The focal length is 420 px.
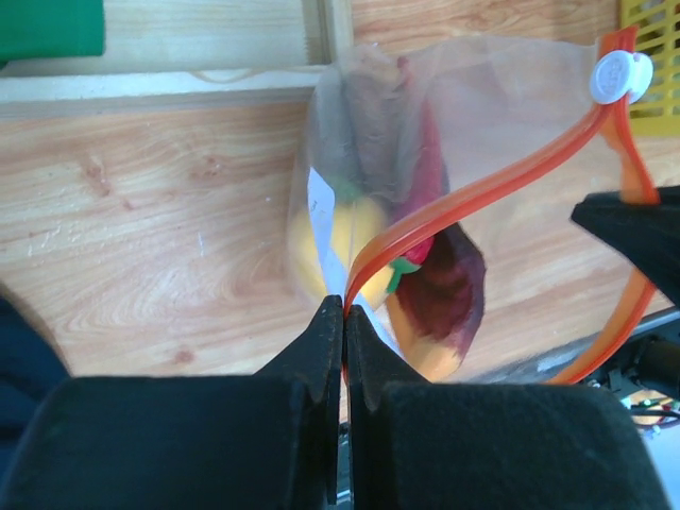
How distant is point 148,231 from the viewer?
1.160ft

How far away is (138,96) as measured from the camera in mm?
293

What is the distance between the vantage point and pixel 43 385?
0.333 metres

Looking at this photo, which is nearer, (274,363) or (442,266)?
(274,363)

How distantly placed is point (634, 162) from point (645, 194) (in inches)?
0.62

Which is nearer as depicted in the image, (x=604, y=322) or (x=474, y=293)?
(x=474, y=293)

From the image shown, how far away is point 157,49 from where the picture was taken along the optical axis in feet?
1.085

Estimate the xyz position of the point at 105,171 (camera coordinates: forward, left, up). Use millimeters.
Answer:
(339, 199, 72)

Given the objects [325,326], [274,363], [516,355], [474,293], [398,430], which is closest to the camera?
[398,430]

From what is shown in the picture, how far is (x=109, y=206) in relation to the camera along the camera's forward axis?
13.52 inches

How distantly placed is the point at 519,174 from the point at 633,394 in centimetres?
53.3

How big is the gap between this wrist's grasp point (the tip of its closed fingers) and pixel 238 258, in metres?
0.247

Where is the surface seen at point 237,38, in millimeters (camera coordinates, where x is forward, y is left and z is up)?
(344, 91, 184)

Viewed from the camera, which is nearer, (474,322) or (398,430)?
(398,430)

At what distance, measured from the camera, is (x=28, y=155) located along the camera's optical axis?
323 mm

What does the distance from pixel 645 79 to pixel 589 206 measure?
0.202 ft

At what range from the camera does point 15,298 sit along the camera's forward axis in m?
0.335

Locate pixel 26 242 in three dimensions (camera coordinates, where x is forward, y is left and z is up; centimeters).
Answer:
(33.2, 26.0, 1.3)

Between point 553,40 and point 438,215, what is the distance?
1.319ft

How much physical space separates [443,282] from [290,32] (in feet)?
0.827

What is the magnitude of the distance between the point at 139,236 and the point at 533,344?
0.427m

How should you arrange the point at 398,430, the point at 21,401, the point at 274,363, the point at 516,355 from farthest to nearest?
the point at 516,355
the point at 21,401
the point at 274,363
the point at 398,430

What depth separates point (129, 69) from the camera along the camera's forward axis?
0.327 meters

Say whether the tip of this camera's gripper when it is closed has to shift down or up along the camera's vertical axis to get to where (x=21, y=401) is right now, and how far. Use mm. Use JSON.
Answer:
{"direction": "down", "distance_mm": 94}

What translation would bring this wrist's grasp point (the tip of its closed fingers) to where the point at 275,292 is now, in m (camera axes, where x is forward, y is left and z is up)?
(0.240, 0.066, -0.013)

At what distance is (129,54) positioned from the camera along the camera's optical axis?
12.84 inches

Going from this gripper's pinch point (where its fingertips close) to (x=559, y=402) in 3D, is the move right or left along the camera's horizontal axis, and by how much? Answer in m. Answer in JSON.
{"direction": "right", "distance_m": 0.018}
